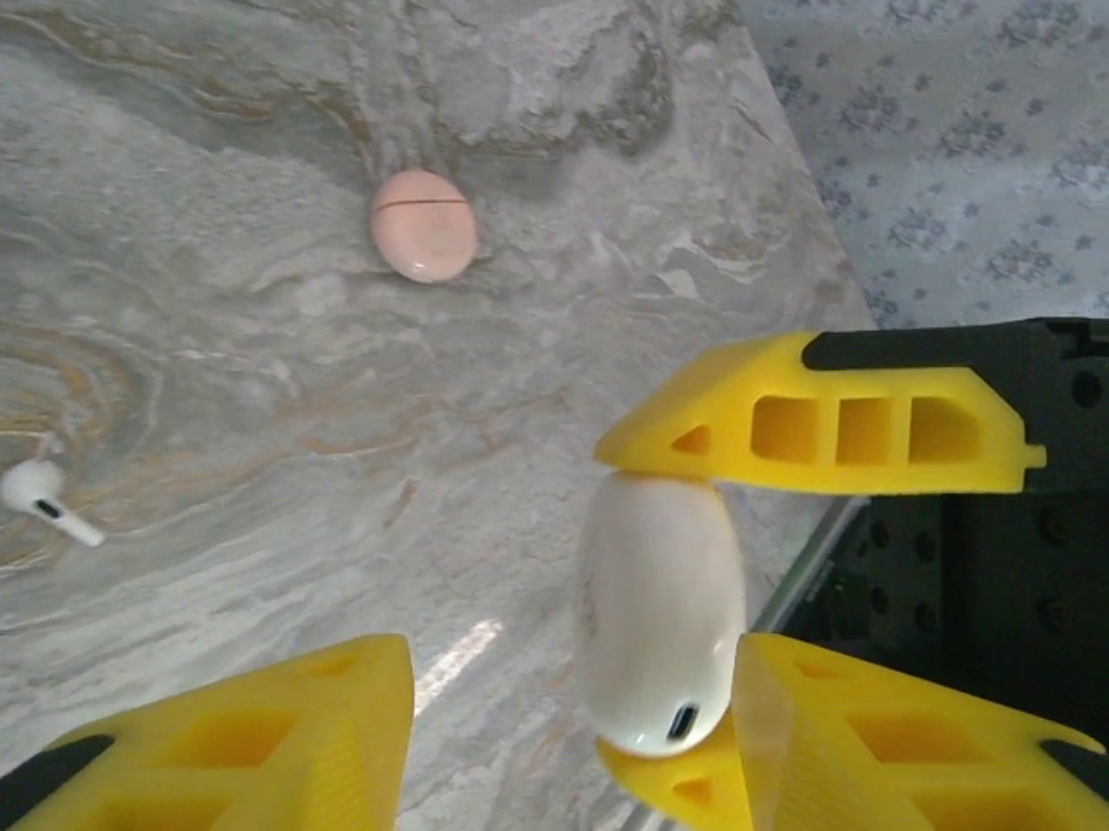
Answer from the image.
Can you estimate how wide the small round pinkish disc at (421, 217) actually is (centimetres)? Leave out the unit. 4.8
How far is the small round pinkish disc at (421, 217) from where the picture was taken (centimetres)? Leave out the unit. 29.4
